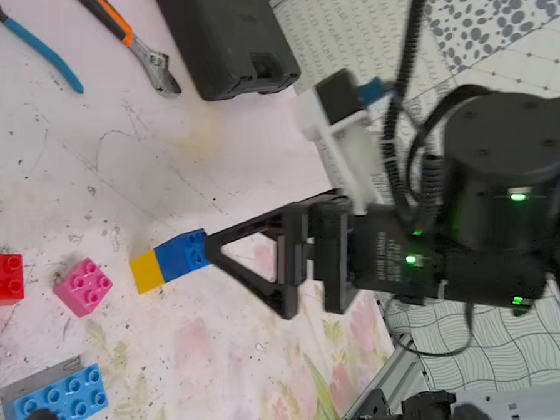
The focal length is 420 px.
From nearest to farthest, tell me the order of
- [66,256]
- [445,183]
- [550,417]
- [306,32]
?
[445,183] < [66,256] < [550,417] < [306,32]

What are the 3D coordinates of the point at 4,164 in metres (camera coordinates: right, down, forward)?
(-0.229, -0.036, 0.333)

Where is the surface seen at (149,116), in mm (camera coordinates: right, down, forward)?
(-156, -104, 488)

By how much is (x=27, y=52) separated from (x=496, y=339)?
83.7cm

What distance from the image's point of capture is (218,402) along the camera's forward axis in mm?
431

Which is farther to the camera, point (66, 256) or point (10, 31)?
point (10, 31)

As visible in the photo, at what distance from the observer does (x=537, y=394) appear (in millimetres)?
453

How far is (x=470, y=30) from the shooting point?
74.3 cm

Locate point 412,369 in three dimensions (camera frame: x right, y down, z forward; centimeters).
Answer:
(24.4, 27.9, 81.9)

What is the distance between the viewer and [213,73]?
55.8cm

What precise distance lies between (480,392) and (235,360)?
574 mm

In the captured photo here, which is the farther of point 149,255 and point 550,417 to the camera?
point 550,417

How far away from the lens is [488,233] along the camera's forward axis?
0.718 ft

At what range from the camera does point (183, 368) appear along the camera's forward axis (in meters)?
0.410

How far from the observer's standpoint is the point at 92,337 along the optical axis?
347mm

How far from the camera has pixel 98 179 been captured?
401 millimetres

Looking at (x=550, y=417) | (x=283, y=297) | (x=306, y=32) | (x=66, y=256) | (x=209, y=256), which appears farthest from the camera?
(x=306, y=32)

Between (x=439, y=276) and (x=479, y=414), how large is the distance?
184mm

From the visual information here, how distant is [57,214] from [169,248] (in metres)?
0.101

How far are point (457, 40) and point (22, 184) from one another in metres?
0.721

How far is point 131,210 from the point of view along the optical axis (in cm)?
42.2

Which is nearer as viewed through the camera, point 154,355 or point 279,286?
point 279,286

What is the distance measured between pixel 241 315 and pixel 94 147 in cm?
24.2
